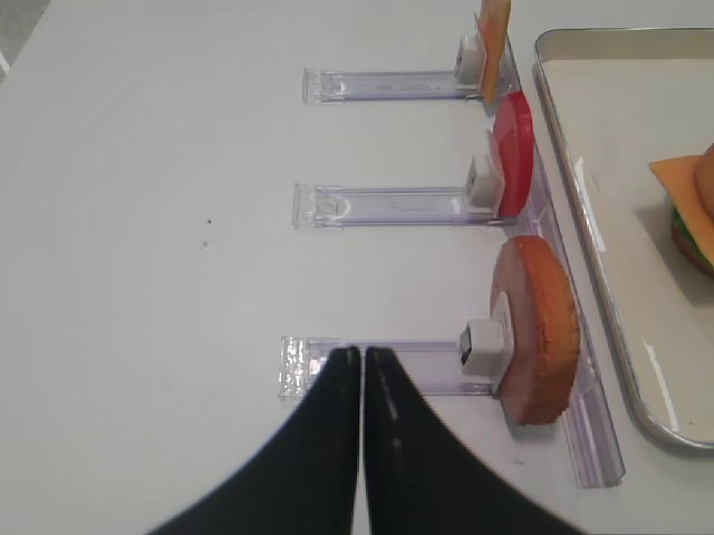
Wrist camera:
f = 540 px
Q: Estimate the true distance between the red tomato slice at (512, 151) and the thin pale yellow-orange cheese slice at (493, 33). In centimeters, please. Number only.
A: 12.1
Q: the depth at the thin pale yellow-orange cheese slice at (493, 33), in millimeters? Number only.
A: 414
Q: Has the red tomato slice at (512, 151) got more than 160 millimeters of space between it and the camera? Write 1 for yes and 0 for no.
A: 1
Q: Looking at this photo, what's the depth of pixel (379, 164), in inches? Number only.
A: 16.9
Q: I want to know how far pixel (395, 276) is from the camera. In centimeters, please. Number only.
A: 36.5
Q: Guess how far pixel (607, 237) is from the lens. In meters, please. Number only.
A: 0.369
